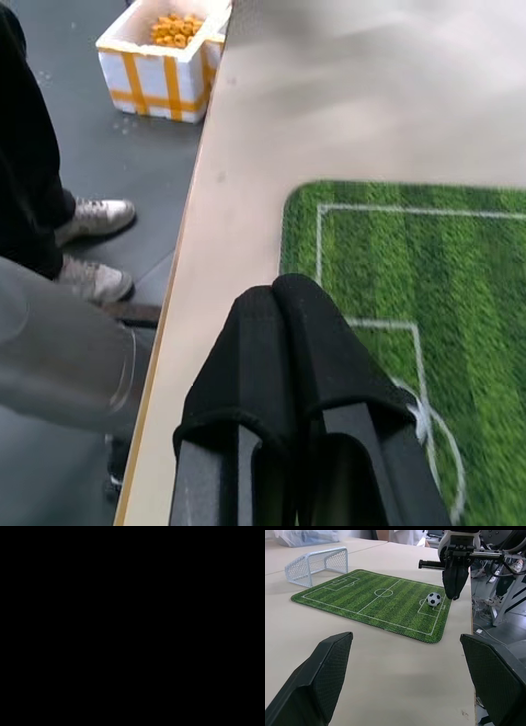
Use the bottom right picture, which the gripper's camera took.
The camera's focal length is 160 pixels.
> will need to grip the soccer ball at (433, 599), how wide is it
21 millimetres
